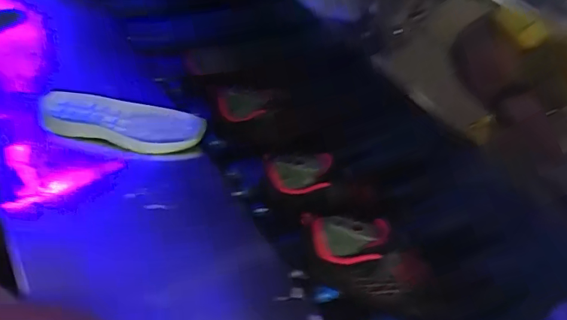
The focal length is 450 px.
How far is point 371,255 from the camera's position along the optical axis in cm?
48.7

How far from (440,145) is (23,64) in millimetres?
615

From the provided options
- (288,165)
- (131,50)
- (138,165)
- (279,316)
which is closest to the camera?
(279,316)

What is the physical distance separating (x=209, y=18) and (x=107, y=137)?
0.501 meters

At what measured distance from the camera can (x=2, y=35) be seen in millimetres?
739

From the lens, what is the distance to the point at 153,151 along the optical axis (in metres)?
0.604

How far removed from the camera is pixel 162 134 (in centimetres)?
62.4

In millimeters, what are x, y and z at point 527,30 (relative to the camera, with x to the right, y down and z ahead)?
(339, -179, 633)

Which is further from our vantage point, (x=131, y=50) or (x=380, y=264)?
(x=131, y=50)

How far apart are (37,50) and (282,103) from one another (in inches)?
16.45

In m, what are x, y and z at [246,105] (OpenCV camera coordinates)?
(-0.055, -0.081, 0.675)

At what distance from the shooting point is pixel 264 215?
0.610 metres

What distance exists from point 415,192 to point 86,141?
0.442 m

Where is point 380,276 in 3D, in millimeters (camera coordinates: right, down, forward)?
(105, 125, 489)

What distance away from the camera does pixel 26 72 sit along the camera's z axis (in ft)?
2.201

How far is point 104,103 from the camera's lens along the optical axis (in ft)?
2.085

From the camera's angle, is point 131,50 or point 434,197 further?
point 131,50

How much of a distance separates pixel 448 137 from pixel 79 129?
48.2 cm

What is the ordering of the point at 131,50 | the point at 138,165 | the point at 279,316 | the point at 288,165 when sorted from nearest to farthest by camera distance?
the point at 279,316 → the point at 288,165 → the point at 138,165 → the point at 131,50

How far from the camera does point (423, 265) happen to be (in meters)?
0.527

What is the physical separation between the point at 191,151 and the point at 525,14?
0.480m

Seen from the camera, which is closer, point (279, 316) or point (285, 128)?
point (279, 316)

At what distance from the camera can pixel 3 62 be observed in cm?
69.1
